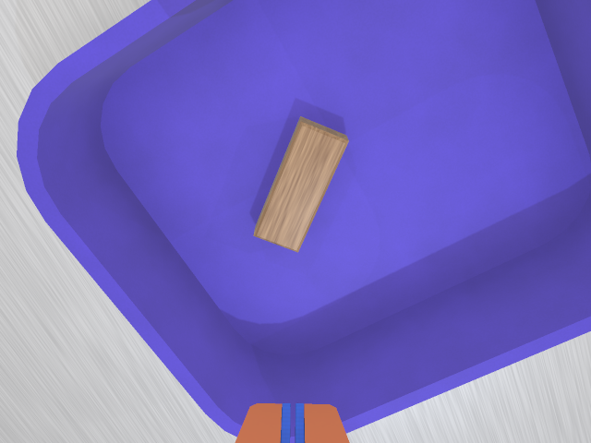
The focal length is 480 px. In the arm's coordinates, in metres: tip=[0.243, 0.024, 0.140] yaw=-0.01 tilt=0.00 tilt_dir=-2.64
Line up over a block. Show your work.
Block: at (300, 184)
Going straight down, the gripper lands at: (296, 196)
Gap right in the image ≈ 0.002 m
Gap up in the image ≈ 0.006 m
Image right, in the arm's axes = (cos(yaw), sin(yaw)) = (cos(-0.01), sin(-0.01)) = (1.000, -0.010)
Image up, in the arm's axes = (-sin(yaw), cos(yaw)) = (0.010, 1.000)
Move = gap right * image right + gap up * image up = 0.002 * (1.000, -0.010) + 0.006 * (0.010, 1.000) = (0.002, 0.006) m
Goal = tip + move = (0.243, 0.024) + (0.002, 0.006) = (0.245, 0.030) m
Distance to move = sqrt(0.002^2 + 0.006^2) = 0.006 m
Lined up to begin with (within 0.02 m)? 0.006 < 0.02, so yes
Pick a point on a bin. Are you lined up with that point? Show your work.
Bin: at (398, 226)
Going straight down, the gripper lands at: (296, 196)
Gap right in the image ≈ 0.055 m
Gap up in the image ≈ -0.022 m
Image right, in the arm's axes = (cos(yaw), sin(yaw)) = (cos(-0.01), sin(-0.01)) = (1.000, -0.010)
Image up, in the arm's axes = (-sin(yaw), cos(yaw)) = (0.010, 1.000)
Move = gap right * image right + gap up * image up = 0.055 * (1.000, -0.010) + (-0.022) * (0.010, 1.000) = (0.055, -0.023) m
Goal = tip + move = (0.243, 0.024) + (0.055, -0.023) = (0.298, 0.001) m
Distance to move = sqrt(0.055^2 + (-0.023)^2) = 0.060 m
Lined up (within 0.02 m)? 0.060 >= 0.02, so no
